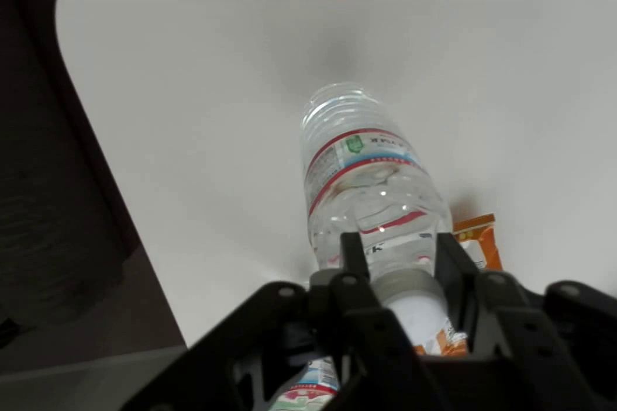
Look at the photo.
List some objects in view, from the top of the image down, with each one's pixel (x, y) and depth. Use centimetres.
clear plastic water bottle: [361, 175], 18.6 cm
orange snack packet: [476, 235], 35.3 cm

